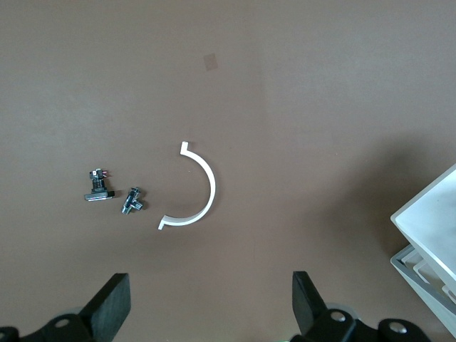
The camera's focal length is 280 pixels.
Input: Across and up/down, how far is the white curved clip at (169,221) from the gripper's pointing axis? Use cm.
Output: 11.9 to the left; 7.5 down
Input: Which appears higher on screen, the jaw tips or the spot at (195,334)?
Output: the jaw tips
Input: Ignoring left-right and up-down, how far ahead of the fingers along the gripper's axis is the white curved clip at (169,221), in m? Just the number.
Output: 0.418
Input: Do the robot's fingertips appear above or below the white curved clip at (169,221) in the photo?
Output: below
